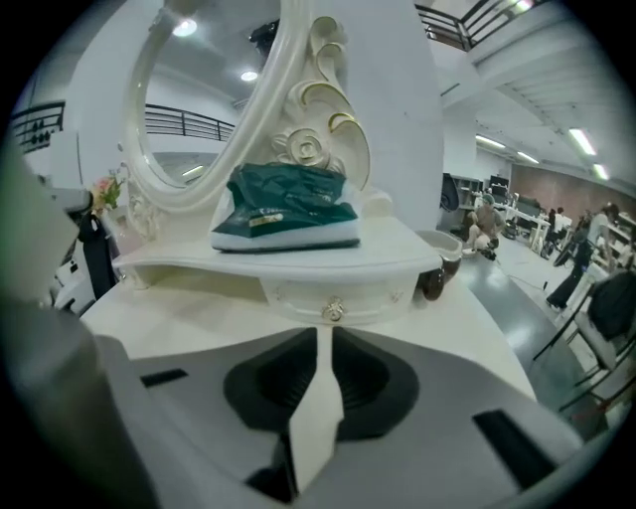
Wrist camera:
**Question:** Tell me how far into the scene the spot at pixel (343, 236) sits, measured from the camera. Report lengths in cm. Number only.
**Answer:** 12.6

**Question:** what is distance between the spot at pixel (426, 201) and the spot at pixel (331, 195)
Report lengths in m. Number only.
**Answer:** 0.200

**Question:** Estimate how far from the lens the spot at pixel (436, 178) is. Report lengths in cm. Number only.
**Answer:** 21.3

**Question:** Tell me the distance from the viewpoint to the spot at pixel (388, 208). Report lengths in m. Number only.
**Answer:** 0.215

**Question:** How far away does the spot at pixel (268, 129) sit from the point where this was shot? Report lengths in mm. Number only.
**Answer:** 169

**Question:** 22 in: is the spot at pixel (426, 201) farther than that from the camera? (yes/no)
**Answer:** No.

